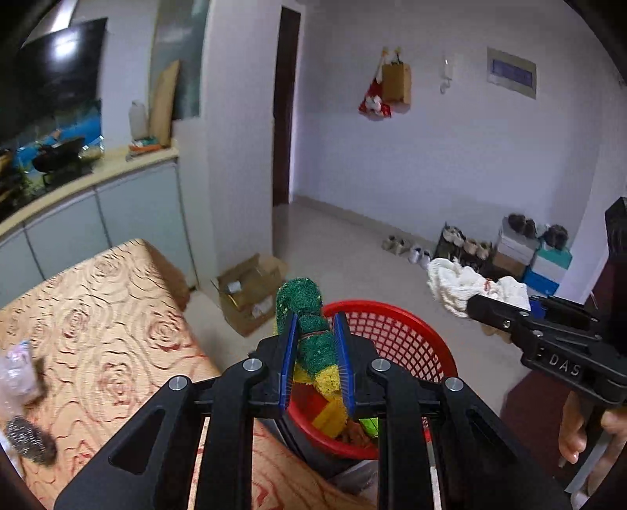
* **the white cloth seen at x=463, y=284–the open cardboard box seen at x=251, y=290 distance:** 902 millimeters
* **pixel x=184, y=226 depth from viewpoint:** 1020 millimeters
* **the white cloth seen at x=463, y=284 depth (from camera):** 155 millimeters
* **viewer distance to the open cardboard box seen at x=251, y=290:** 973 millimeters
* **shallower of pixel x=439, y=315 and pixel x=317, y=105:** Pixel x=439, y=315
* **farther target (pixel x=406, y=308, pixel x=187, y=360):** Pixel x=406, y=308
